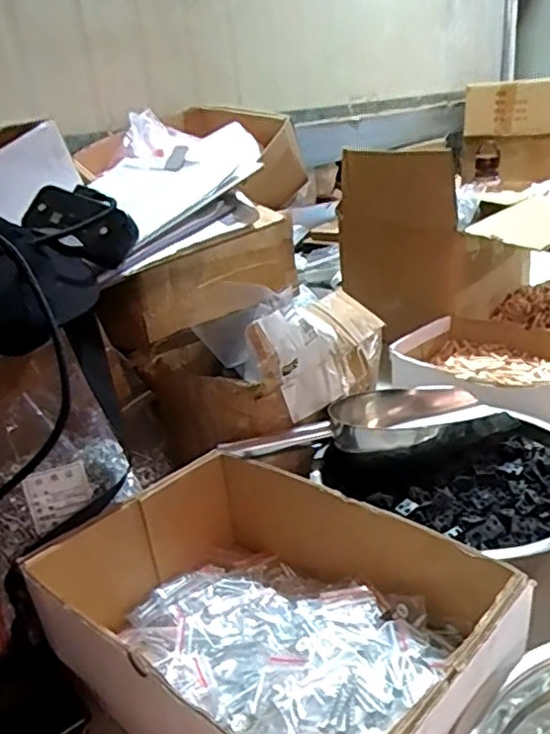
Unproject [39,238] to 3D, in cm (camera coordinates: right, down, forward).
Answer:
(-17.7, -9.5, 48.4)

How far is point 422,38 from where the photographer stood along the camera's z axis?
148.0 centimetres

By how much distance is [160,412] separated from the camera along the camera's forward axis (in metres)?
0.623

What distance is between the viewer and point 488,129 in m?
1.607

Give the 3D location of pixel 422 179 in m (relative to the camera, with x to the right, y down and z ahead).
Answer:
(0.195, -0.245, 0.839)

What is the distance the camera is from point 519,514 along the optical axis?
0.474 metres

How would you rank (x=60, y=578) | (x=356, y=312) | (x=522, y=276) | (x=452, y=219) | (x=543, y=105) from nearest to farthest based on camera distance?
(x=60, y=578) → (x=356, y=312) → (x=452, y=219) → (x=522, y=276) → (x=543, y=105)

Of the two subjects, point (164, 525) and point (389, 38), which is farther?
point (389, 38)

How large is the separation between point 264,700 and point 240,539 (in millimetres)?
204

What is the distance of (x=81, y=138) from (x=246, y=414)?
466 millimetres

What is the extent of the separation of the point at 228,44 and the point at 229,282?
0.476 meters

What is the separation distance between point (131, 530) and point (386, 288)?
62.0cm

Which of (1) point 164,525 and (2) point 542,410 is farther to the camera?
(2) point 542,410

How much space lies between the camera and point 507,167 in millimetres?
1621

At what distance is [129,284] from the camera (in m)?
0.663

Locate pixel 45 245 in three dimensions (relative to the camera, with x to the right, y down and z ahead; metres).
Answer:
(-0.172, -0.090, 0.483)

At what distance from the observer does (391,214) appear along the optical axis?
90.9 centimetres

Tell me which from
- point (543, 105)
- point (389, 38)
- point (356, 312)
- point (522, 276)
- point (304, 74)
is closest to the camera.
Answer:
point (356, 312)

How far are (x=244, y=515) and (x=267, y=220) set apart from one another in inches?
10.65

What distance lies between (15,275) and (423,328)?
600mm

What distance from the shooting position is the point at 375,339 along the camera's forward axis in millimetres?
669

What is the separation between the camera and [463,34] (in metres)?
1.634

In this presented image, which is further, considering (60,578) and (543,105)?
(543,105)
